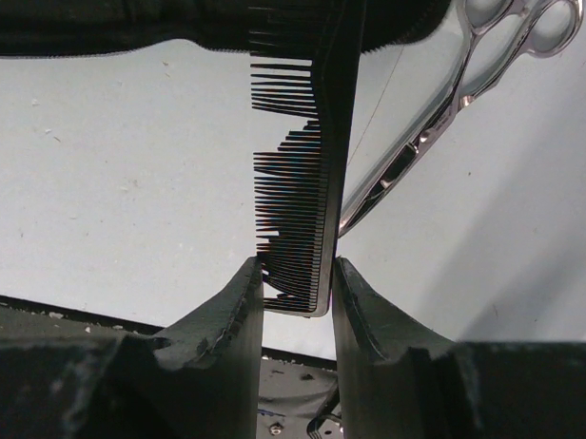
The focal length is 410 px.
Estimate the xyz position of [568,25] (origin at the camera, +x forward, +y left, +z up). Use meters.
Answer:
(0.176, -0.122, 0.086)

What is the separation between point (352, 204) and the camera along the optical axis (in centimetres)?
22.1

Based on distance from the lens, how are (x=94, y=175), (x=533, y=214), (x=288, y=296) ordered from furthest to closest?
(x=533, y=214) > (x=94, y=175) > (x=288, y=296)

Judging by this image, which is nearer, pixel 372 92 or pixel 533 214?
pixel 372 92

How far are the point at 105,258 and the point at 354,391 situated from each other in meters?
0.191

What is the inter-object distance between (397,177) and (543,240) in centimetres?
11.1

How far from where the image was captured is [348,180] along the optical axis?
21.3 cm

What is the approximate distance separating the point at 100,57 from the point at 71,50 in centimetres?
1.1

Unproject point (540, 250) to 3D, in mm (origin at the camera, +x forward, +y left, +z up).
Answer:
(249, -154, -19)

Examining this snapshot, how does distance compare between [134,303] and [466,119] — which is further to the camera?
[134,303]

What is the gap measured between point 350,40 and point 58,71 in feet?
0.450

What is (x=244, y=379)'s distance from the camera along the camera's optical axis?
0.272ft

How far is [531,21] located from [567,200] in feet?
0.354

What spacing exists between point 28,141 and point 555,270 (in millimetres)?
309

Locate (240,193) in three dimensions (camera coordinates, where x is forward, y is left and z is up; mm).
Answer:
(214, 27, 14)

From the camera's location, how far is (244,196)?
0.704 feet

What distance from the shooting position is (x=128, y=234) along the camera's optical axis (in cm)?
22.3

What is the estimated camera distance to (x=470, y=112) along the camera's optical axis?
0.644 feet

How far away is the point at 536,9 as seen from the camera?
17.2 cm

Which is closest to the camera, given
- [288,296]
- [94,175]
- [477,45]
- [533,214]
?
[288,296]

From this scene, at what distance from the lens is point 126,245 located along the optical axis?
22.8 cm

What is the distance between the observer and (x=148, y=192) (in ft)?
0.690
